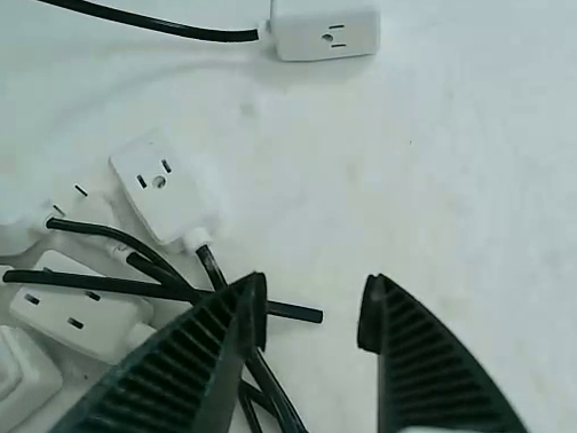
farther target (the surface at (449, 6), the square socket at (159, 188)) ... the surface at (449, 6)
the surface at (491, 355) distance from the surface at (449, 6) ... 0.168 m
distance camera to the lone socket at (326, 28) ... 0.227 m
the surface at (360, 352) depth ... 0.193 m
spatial distance the lone socket at (326, 28) to the square socket at (159, 188) ... 0.100 m
